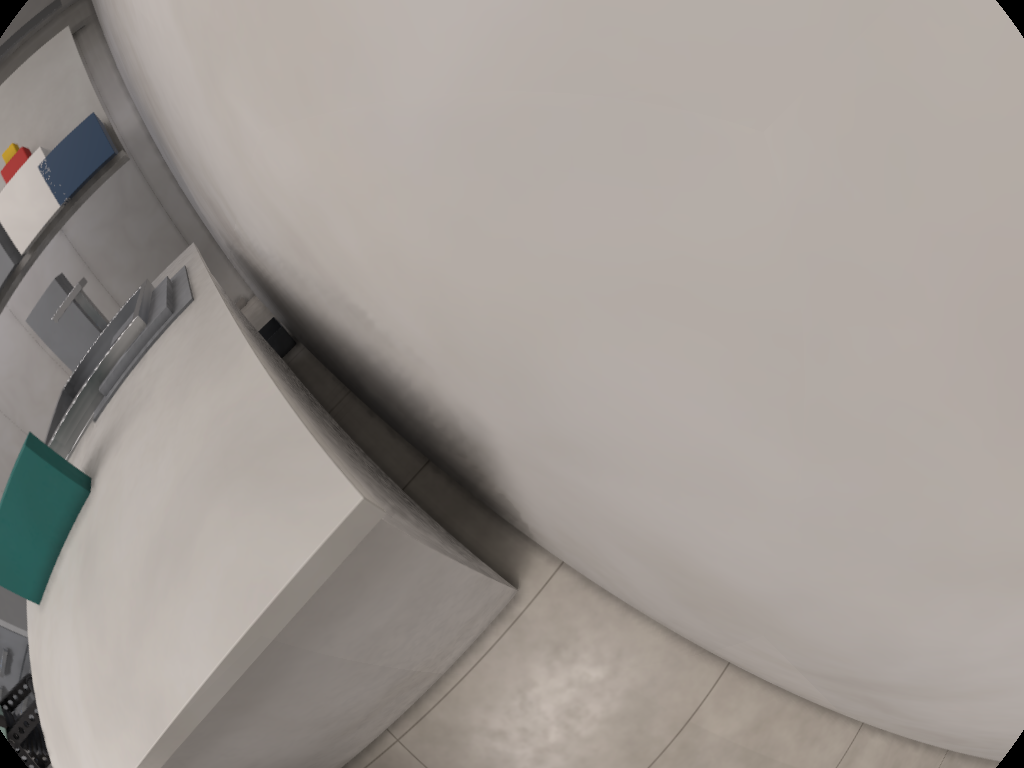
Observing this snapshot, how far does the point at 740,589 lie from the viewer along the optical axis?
0.26 meters

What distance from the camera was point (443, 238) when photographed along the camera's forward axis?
175 mm

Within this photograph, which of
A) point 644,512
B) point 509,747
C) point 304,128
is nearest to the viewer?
point 304,128

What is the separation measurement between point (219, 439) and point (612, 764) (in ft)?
3.84

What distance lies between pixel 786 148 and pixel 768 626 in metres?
0.46

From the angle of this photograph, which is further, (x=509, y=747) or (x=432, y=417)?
(x=509, y=747)

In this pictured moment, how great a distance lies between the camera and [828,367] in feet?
0.27

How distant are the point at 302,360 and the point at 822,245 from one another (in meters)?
2.20

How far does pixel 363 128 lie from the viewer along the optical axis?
141mm

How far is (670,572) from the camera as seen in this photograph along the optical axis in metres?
0.36

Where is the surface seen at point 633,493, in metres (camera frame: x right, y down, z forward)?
(0.090, 0.081, 0.257)

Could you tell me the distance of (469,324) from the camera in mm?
230

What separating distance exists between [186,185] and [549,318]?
215.9 centimetres

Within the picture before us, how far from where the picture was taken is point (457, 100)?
0.331 ft

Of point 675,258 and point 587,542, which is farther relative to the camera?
point 587,542

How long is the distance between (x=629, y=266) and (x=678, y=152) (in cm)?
4.5

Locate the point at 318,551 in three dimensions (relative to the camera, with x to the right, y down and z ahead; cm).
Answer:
(-15.5, 13.4, 25.0)

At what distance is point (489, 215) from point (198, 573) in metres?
0.42

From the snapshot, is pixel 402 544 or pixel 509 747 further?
pixel 509 747

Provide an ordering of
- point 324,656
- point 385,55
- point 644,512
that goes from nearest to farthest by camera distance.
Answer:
point 385,55 < point 644,512 < point 324,656

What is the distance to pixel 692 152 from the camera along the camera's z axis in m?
0.07

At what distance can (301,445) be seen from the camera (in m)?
0.32

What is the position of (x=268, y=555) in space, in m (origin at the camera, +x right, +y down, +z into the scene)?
(-0.210, 0.148, 0.250)
